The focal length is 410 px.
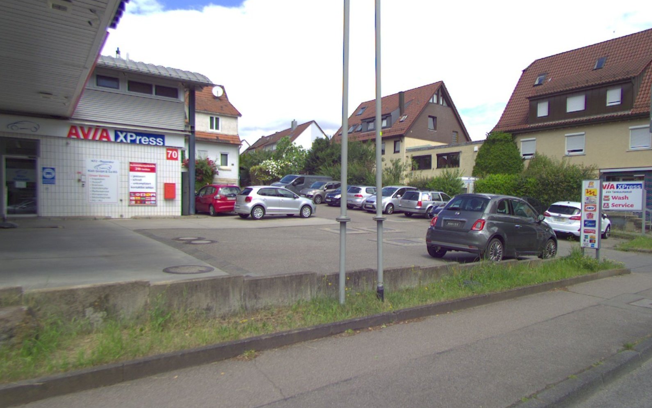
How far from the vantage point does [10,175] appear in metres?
15.2

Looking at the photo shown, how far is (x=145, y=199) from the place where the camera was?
57.9 feet

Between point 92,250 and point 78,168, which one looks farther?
point 78,168

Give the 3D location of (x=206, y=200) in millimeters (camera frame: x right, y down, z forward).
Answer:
(-5833, -166, 20042)

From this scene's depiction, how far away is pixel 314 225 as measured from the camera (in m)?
15.3

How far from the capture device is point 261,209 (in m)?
17.8

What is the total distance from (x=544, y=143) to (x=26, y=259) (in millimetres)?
31539

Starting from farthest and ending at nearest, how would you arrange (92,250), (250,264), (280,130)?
(280,130) > (92,250) > (250,264)

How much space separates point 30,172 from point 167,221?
536 cm

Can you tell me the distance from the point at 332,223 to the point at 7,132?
12.2 metres

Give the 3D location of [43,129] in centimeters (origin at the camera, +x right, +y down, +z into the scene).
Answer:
(-1055, -266, 1553)

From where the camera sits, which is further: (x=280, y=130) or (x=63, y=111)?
(x=280, y=130)

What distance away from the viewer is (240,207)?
58.5 feet

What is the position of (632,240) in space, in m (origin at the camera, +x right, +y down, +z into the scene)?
(11.61, 1.34, 15.08)

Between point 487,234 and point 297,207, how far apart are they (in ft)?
38.8

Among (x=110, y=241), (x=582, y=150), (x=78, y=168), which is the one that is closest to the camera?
(x=110, y=241)

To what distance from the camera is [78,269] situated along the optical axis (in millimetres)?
5690

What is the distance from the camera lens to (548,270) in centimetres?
781

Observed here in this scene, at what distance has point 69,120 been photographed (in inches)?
621

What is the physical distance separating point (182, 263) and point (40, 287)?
87.1 inches

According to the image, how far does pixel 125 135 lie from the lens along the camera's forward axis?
17133 mm

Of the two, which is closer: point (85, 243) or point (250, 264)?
point (250, 264)

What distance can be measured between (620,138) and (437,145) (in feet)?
48.5
